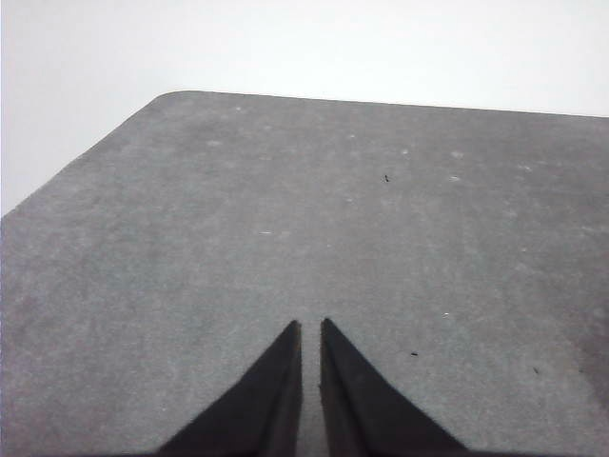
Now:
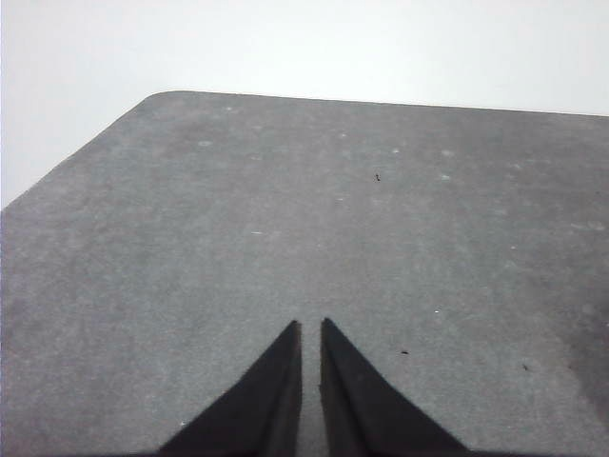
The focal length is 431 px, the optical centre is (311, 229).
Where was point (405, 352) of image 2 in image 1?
[415, 354]
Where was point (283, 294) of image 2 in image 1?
[292, 294]
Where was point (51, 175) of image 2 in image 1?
[63, 174]
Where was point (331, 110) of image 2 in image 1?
[340, 111]
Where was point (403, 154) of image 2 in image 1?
[413, 155]
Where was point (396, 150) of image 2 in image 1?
[405, 151]
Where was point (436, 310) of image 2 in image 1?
[446, 312]
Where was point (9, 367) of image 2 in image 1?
[21, 363]
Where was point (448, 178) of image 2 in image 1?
[458, 179]
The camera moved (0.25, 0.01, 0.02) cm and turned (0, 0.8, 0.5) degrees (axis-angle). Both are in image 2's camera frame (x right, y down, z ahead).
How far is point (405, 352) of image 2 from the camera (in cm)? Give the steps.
In image 1: (415, 354)
Lens distortion: small
With the camera's turn undone = (415, 354) rotated by (0, -0.8, -0.5) degrees = (410, 353)
Parallax in x = 410 − 405 = 5 px, too small to triangulate
Estimated depth ≈ 27.0 cm
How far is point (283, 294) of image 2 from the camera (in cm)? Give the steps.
In image 1: (292, 294)
Lens distortion: small
With the camera's turn undone = (292, 294) rotated by (0, -0.8, -0.5) degrees = (287, 294)
Parallax in x = 287 − 283 = 4 px, too small to triangulate
Estimated depth ≈ 31.0 cm
